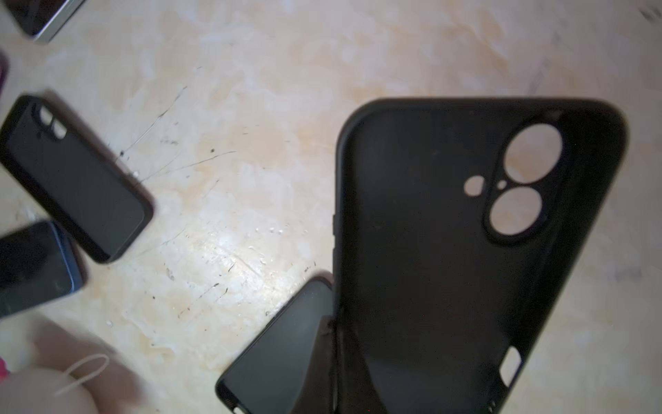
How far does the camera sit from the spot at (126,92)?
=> approximately 21.1 cm
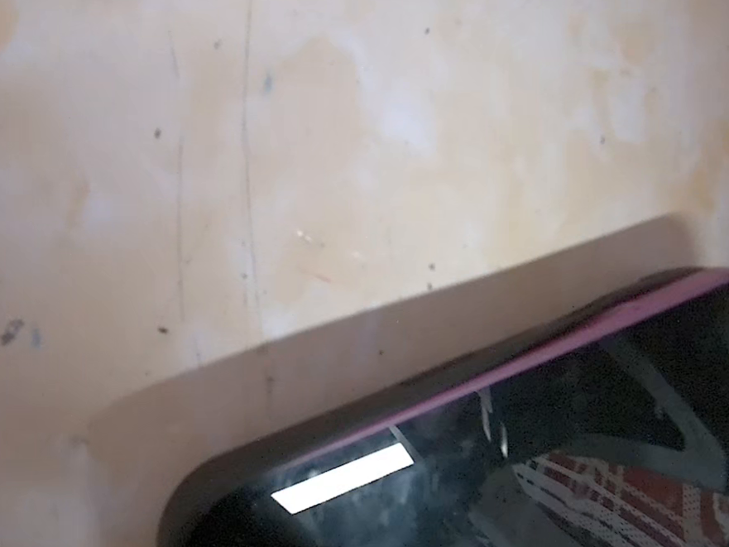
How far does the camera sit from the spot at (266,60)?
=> approximately 10.0 cm
